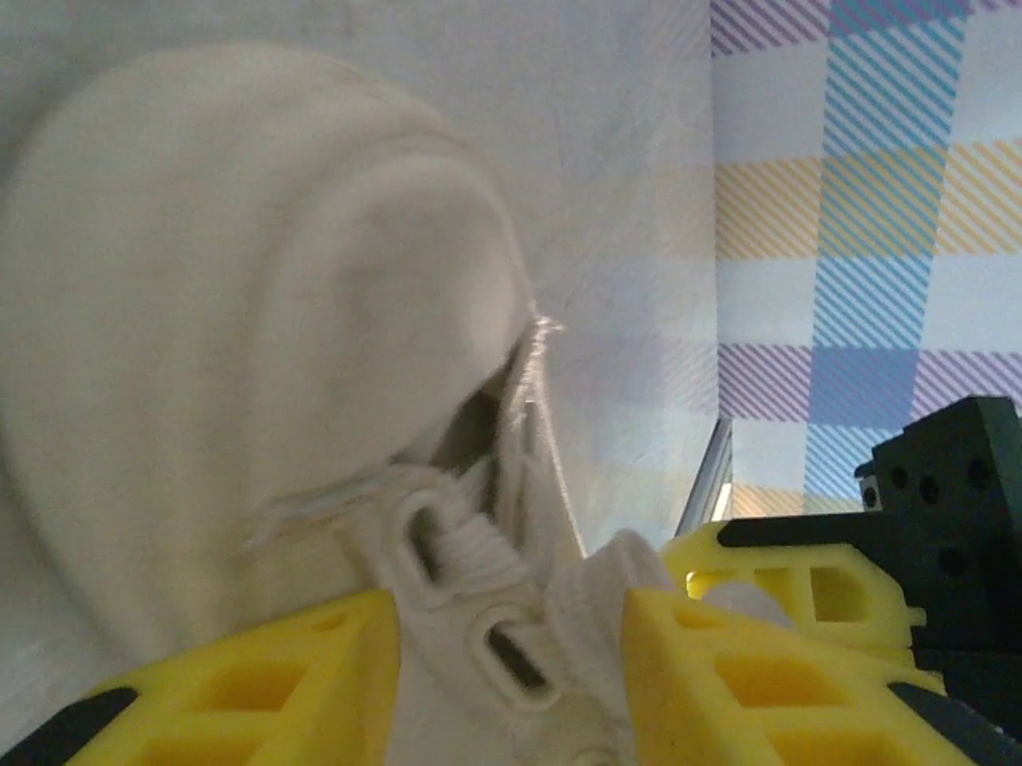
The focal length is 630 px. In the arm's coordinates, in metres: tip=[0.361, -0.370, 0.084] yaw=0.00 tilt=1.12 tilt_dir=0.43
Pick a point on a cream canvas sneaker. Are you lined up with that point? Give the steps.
Cream canvas sneaker: at (275, 399)
Spot straight below the gripper: (428, 604)
Gap right in the image: about -0.028 m
Gap up in the image: about 0.035 m
Image right, in the arm's axes = (cos(yaw), sin(yaw)) = (cos(0.00), sin(0.00)) = (1.000, 0.000)
Image up, in the arm's axes = (-sin(yaw), cos(yaw)) = (0.000, 1.000)
Move = gap right * image right + gap up * image up = -0.028 * (1.000, 0.000) + 0.035 * (0.000, 1.000) = (-0.028, 0.035) m
Target = tip + move = (0.361, -0.370) + (-0.028, 0.035) = (0.333, -0.335) m
Length of the move = sqrt((-0.028)^2 + 0.035^2) = 0.045 m
Lined up (within 0.02 m)? 0.045 >= 0.02, so no
